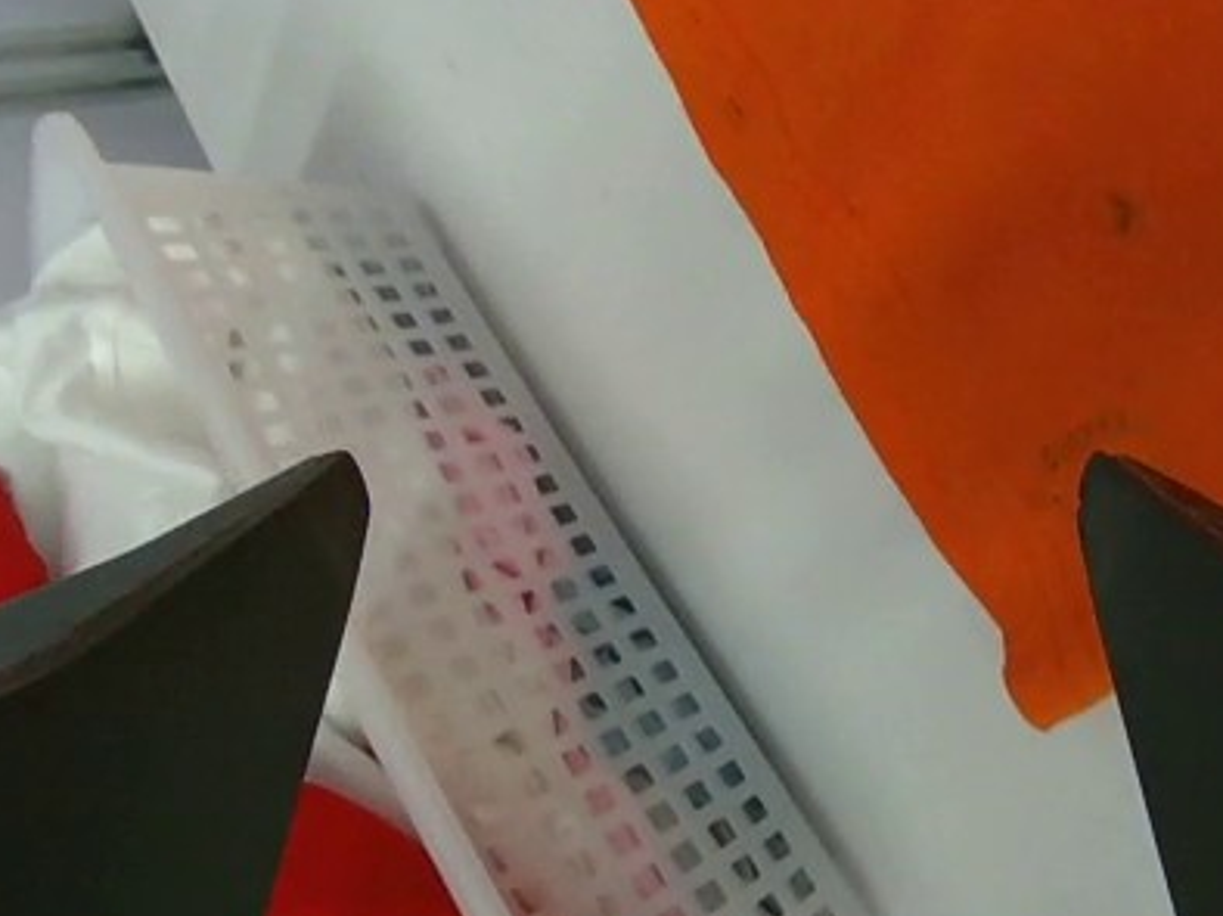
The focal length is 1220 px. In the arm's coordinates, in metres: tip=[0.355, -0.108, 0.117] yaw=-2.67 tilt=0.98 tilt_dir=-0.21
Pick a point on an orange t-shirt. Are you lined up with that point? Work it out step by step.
Orange t-shirt: at (1125, 7)
Spot straight below the gripper: (1144, 312)
Offset right in the image ≈ -0.009 m
Offset up in the image ≈ 0.051 m
Image right, in the arm's axes = (cos(yaw), sin(yaw)) = (cos(-2.67), sin(-2.67)) = (-0.891, -0.454)
Image up, in the arm's axes = (-sin(yaw), cos(yaw)) = (0.454, -0.891)
Move = offset right · image right + offset up · image up = -0.009 · (-0.891, -0.454) + 0.051 · (0.454, -0.891) = (0.031, -0.041) m
Target = tip + move = (0.355, -0.108) + (0.031, -0.041) = (0.386, -0.149) m
Distance to move = √(0.031² + (-0.041)²) = 0.051 m
Lined up (within 0.02 m)? 0.051 ≥ 0.02, so no
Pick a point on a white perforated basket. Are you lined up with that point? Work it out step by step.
White perforated basket: at (569, 631)
Spot straight below the gripper: (1144, 312)
Offset right in the image ≈ -0.129 m
Offset up in the image ≈ -0.109 m
Image right, in the arm's axes = (cos(yaw), sin(yaw)) = (cos(-2.67), sin(-2.67)) = (-0.891, -0.454)
Image up, in the arm's axes = (-sin(yaw), cos(yaw)) = (0.454, -0.891)
Move = offset right · image right + offset up · image up = -0.129 · (-0.891, -0.454) + (-0.109) · (0.454, -0.891) = (0.065, 0.156) m
Target = tip + move = (0.355, -0.108) + (0.065, 0.156) = (0.420, 0.048) m
Distance to move = √(0.065² + 0.156²) = 0.169 m
Lined up (within 0.02 m)? 0.169 ≥ 0.02, so no
